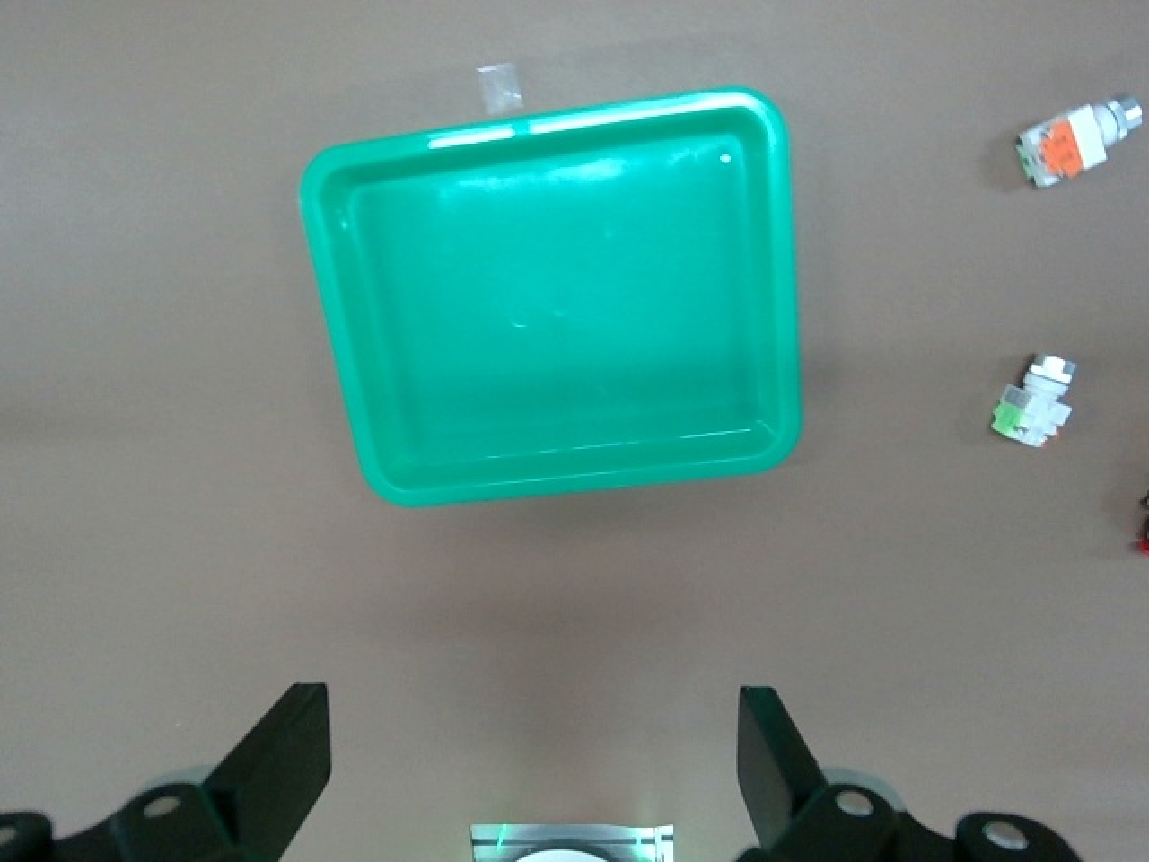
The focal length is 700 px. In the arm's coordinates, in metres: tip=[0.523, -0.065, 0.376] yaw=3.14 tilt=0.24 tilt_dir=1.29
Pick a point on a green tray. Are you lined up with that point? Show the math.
Green tray: pixel (561, 300)
Spot straight below the gripper: (600, 361)
Gap right in the picture ~ -0.028 m
Gap up in the picture ~ 0.045 m
Picture right, in the arm's axes = (cos(yaw), sin(yaw)) = (cos(3.14), sin(3.14)) = (-1.000, 0.002)
Picture up, in the arm's axes = (-sin(yaw), cos(yaw)) = (-0.002, -1.000)
Move = gap right * picture right + gap up * picture up = -0.028 * (-1.000, 0.002) + 0.045 * (-0.002, -1.000) = (0.028, -0.045) m
New position = tip + move = (0.523, -0.065) + (0.028, -0.045) = (0.551, -0.110) m
Distance to move = sqrt(0.028**2 + (-0.045)**2) = 0.053 m
Lined up (within 0.02 m)? 0.053 >= 0.02, so no
